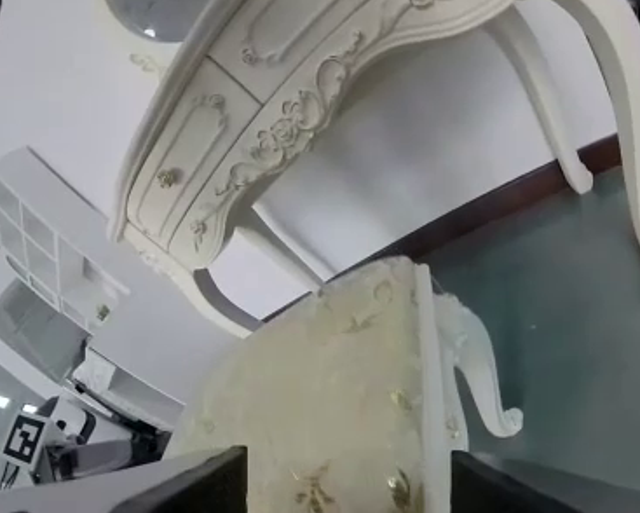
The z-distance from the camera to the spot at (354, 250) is 1.00 meters.
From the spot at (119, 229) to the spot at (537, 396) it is 0.91 meters.
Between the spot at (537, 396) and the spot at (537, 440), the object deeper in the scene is the spot at (537, 396).
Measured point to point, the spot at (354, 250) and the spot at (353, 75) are 0.72 meters apart.
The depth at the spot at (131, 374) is 0.97 meters.
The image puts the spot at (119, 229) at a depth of 0.54 meters.
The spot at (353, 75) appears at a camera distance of 0.32 meters.
